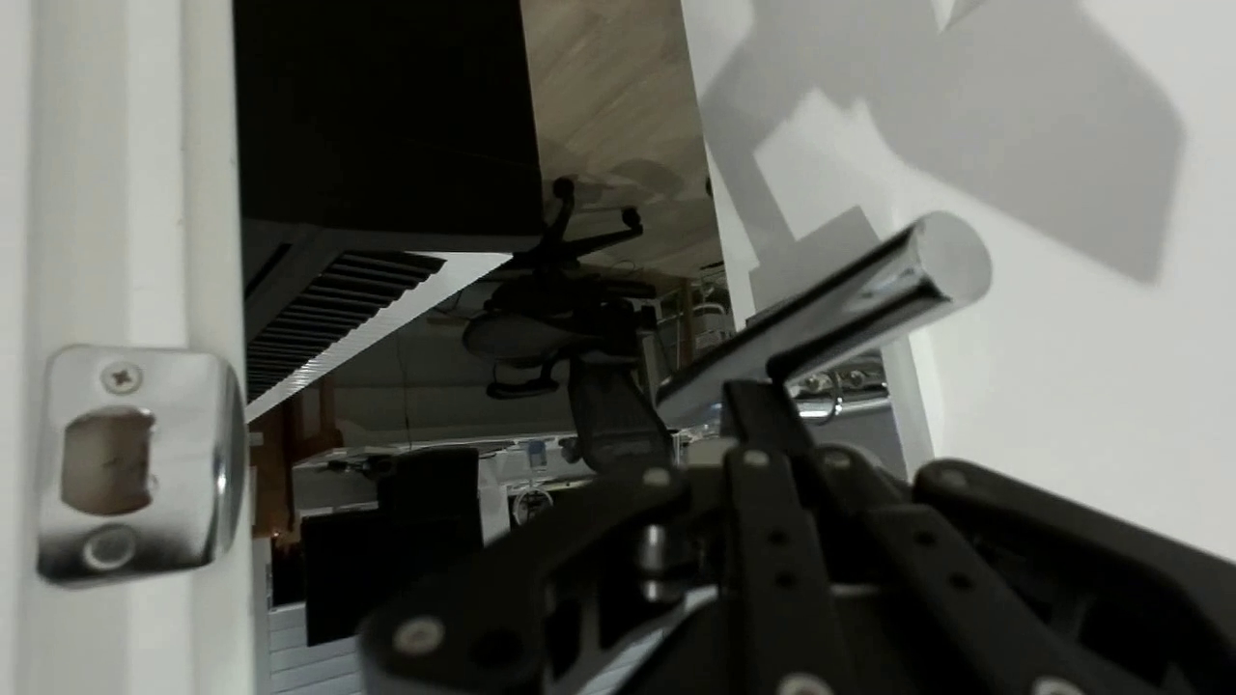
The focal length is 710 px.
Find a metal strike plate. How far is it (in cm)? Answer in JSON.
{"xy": [143, 440], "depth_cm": 18.3}
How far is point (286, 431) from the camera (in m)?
3.255
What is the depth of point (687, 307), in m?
4.587
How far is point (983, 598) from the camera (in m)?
0.085
